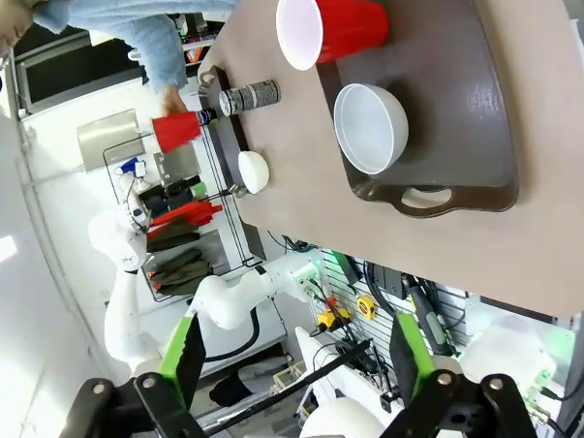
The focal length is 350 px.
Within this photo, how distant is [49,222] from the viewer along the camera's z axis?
11.562 feet

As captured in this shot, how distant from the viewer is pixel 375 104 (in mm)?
430

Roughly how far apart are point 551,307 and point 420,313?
0.398 metres

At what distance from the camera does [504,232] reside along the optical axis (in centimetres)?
33.7

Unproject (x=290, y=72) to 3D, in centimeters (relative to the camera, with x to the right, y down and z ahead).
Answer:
(-0.3, -27.6, 61.9)

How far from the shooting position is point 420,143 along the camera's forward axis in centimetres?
40.6

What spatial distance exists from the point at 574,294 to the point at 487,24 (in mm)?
280

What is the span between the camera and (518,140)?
28.6 centimetres

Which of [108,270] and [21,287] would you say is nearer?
[21,287]

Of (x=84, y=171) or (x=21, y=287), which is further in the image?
(x=84, y=171)

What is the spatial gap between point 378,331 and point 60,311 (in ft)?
12.477

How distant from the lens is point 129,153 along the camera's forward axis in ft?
12.443

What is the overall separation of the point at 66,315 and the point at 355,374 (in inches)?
146.43

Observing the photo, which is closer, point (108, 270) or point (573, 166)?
point (573, 166)

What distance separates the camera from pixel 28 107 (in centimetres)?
328.7

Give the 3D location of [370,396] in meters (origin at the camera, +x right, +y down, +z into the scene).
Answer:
(0.262, 0.587, 1.037)

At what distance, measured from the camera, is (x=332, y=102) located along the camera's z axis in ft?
1.645

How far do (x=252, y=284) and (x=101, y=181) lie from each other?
133.98 inches

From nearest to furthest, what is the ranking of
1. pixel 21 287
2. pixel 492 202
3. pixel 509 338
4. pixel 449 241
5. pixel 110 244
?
pixel 492 202
pixel 449 241
pixel 509 338
pixel 110 244
pixel 21 287

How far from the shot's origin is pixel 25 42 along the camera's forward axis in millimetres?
3136

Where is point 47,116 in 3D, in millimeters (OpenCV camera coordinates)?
(-2934, -1248, 3373)

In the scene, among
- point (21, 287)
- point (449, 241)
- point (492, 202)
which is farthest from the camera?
point (21, 287)

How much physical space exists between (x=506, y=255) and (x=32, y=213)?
14.362 ft
